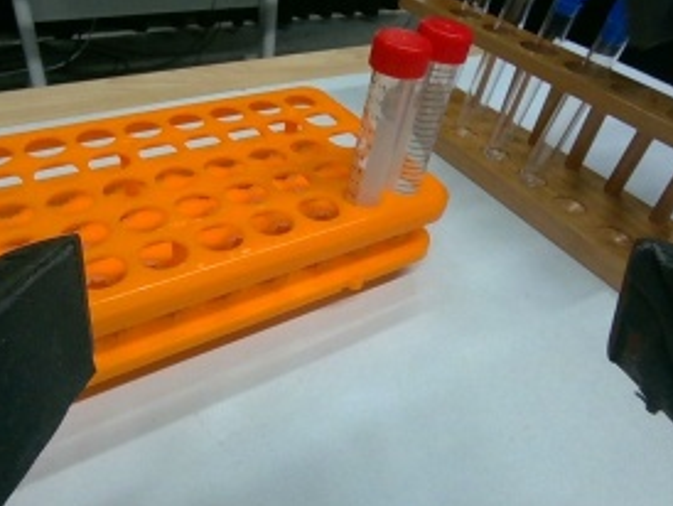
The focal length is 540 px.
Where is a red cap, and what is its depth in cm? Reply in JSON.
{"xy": [399, 57], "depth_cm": 18.1}
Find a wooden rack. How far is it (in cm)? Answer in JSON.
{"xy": [583, 210], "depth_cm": 30.7}
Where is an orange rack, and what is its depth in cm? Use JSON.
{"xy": [192, 190], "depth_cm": 22.5}
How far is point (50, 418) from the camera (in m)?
0.07
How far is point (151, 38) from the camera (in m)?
2.08
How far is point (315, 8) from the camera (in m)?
2.40
